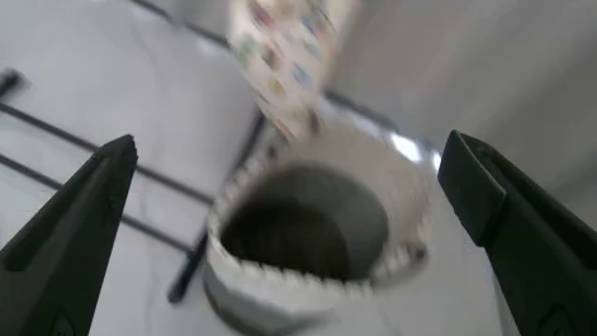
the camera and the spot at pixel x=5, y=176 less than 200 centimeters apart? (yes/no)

yes

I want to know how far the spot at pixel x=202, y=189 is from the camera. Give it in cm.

about 119.3 centimeters

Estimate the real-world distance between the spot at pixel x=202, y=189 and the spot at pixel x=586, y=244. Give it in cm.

about 111.3 centimeters

